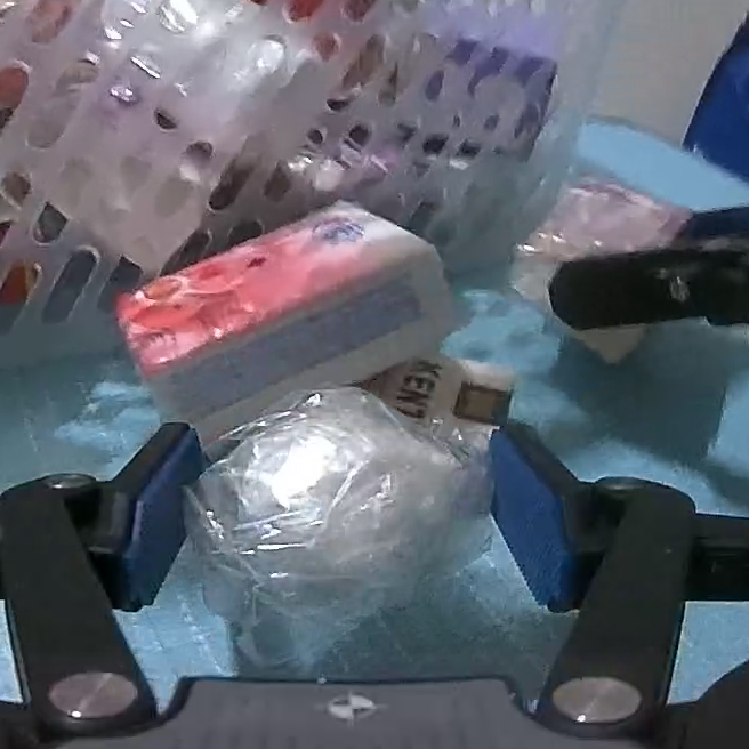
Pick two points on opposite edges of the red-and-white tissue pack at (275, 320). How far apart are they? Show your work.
Real size ≈ 7.6 cm
Edge pixels: (138, 373), (440, 258)
Size in pixels = √((440 - 138)² + (373 - 258)²) = 323 px
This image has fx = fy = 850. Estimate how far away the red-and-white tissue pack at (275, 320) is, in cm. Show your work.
Distance from the camera = focal length · real size / size in pixels = 850 · 7.6 / 323 = 20.0 cm
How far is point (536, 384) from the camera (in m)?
0.249
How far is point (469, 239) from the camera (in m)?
0.294
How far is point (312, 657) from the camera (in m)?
0.157
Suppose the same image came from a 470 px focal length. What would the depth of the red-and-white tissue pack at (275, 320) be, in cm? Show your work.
Distance from the camera = focal length · real size / size in pixels = 470 · 7.6 / 323 = 11.1 cm
